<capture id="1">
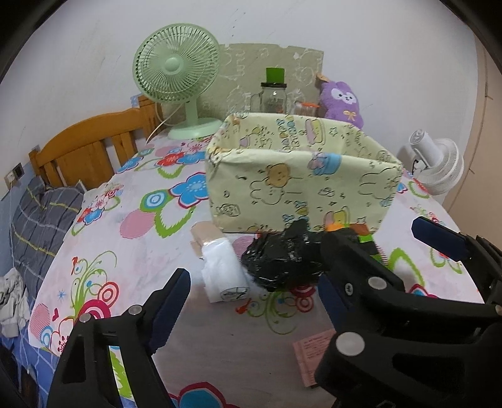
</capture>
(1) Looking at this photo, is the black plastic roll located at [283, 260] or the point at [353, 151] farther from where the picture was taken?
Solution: the point at [353, 151]
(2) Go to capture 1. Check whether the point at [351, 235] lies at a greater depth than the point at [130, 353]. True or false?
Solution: true
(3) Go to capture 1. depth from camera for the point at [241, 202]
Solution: 17.6 centimetres
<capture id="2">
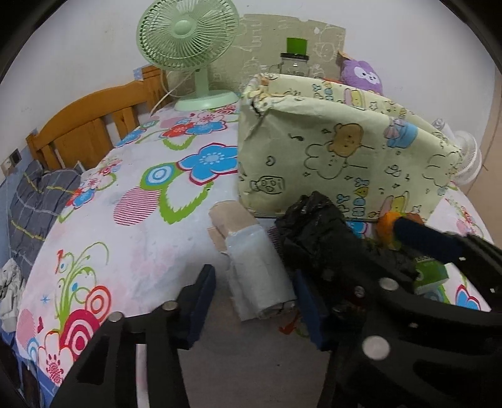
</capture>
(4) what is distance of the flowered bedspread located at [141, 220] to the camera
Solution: 15.9 centimetres
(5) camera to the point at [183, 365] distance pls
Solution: 8.3 centimetres
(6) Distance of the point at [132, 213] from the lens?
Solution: 16.5 centimetres
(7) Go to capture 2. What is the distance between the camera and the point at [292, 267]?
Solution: 11.9 centimetres
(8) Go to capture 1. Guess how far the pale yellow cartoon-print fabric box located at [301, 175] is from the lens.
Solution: 15.5 centimetres
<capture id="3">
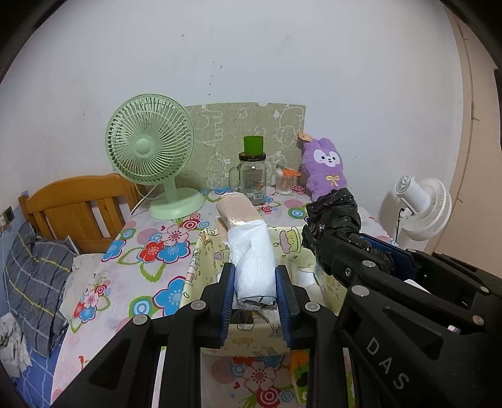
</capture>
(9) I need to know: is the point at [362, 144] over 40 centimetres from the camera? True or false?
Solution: true
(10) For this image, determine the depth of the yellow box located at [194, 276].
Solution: 20.5 centimetres
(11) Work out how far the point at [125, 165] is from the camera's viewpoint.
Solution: 35.6 centimetres
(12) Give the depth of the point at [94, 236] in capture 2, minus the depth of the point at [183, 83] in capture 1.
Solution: -19.3 centimetres
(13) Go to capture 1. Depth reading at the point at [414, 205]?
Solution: 25.8 centimetres
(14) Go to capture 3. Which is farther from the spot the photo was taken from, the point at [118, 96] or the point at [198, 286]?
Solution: the point at [118, 96]
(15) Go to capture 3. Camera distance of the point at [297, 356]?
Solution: 18.2 centimetres
